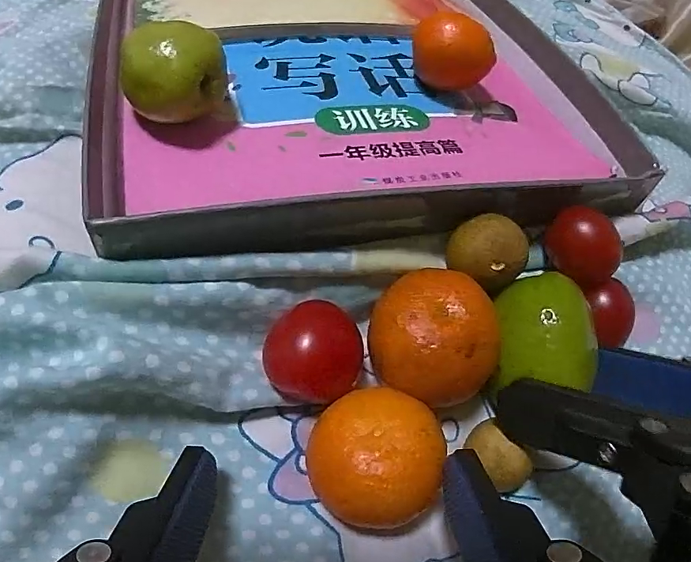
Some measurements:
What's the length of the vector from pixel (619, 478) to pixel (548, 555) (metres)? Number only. 0.101
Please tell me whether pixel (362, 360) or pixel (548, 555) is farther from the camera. pixel (362, 360)
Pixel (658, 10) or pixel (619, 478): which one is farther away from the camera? pixel (658, 10)
